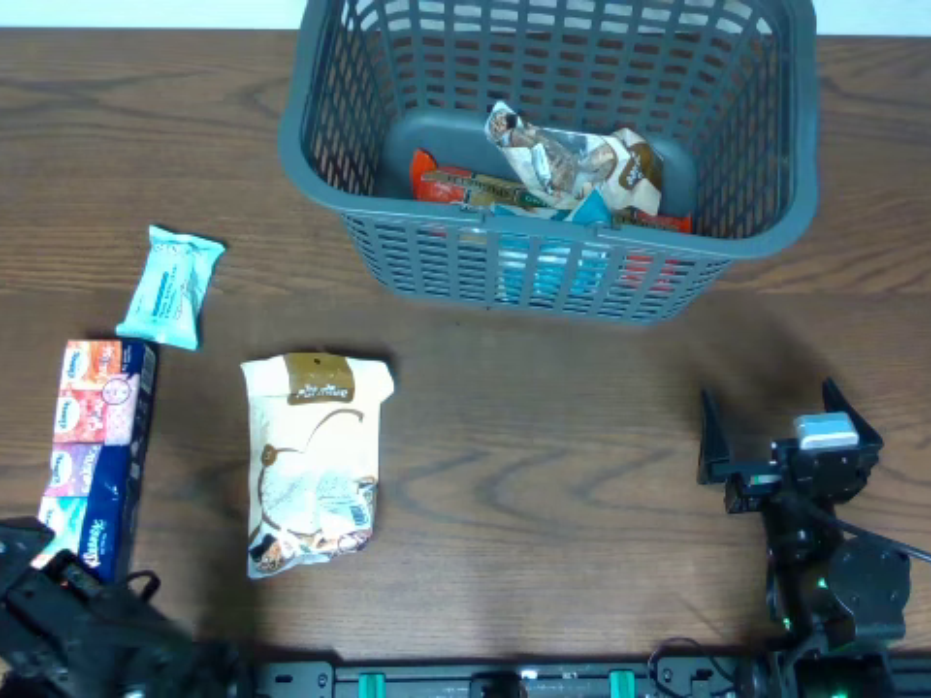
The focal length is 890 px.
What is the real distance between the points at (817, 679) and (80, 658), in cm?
49.8
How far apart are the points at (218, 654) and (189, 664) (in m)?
0.224
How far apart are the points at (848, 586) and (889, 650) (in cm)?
10.3
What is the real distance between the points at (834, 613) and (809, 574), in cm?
3.1
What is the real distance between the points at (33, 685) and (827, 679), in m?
0.526
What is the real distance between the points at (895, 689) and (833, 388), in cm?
23.9
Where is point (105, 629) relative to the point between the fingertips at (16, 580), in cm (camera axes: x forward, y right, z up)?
-0.6, 4.6, -2.2
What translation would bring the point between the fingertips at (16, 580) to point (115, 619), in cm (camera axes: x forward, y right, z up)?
0.3, 4.8, -2.0
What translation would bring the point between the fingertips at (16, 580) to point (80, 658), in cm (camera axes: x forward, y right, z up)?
-1.4, 3.8, -3.4
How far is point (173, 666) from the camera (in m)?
0.479
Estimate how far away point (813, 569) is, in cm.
63.1
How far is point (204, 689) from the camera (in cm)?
61.5
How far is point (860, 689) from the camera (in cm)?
63.6
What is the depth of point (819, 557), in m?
0.628
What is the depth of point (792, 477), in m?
0.697
